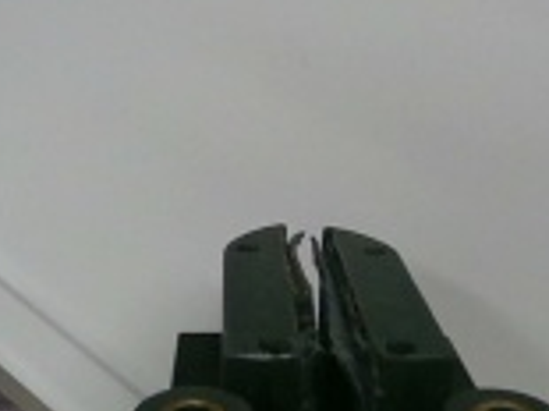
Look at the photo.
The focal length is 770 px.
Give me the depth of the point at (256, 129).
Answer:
0.126 m
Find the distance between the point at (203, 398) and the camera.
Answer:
0.068 m
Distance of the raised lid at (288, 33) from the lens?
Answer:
0.148 m
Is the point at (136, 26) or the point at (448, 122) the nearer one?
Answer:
the point at (448, 122)
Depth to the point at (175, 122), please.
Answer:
0.134 m
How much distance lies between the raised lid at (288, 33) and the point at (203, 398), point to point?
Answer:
0.095 m
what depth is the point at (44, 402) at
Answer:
0.103 m
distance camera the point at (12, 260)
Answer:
0.120 m
